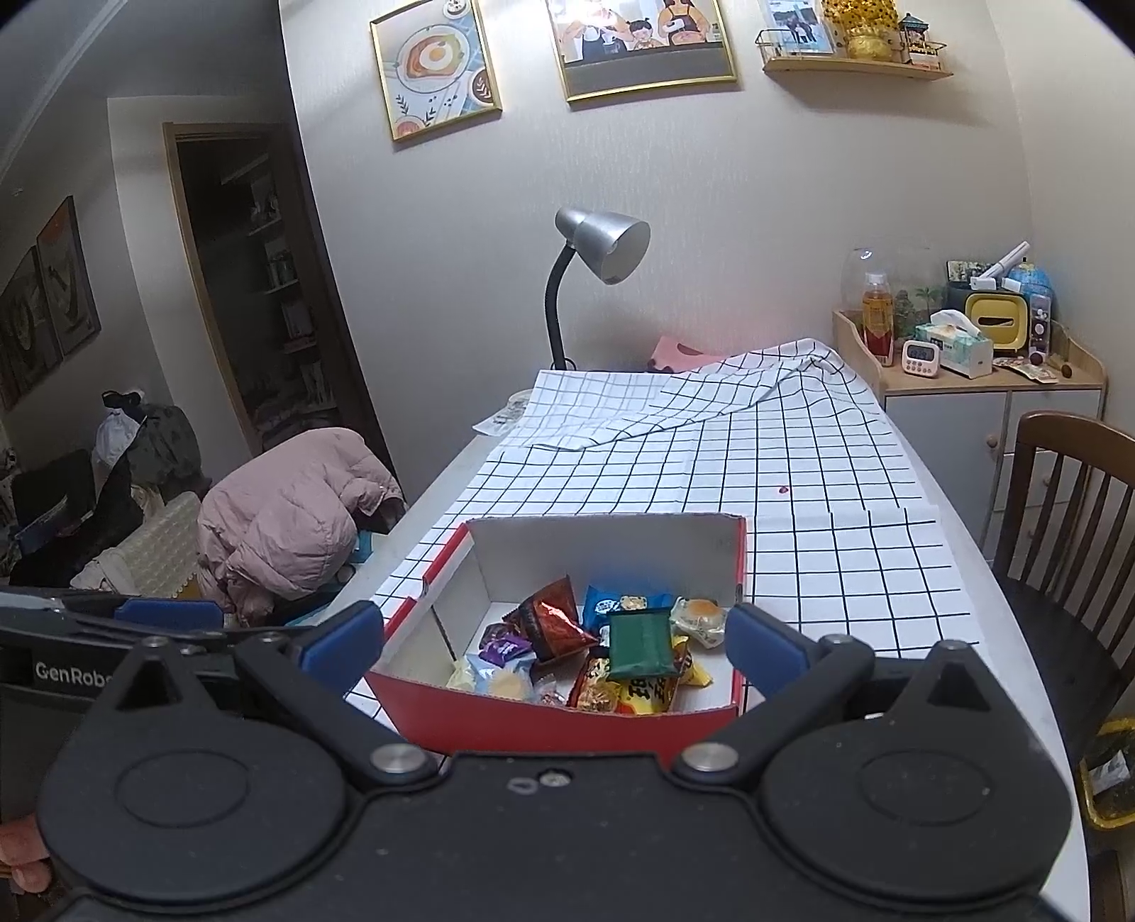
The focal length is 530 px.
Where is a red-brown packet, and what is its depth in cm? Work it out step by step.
Position in the image: (545, 619)
Edges: (533, 594), (564, 656)
Span in the image = √((564 - 533)² + (656 - 594)²) = 69 px
Real span ≈ 6.3 cm
Depth = focal length × real span / span in the image = 530 × 6.3 / 69 = 48.4 cm
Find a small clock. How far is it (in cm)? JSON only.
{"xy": [920, 357], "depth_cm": 80.6}
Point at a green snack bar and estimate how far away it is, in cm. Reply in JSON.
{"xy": [640, 635], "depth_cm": 39.2}
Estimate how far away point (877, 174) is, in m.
0.866
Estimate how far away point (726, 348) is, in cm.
116.4
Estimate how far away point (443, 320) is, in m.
1.298
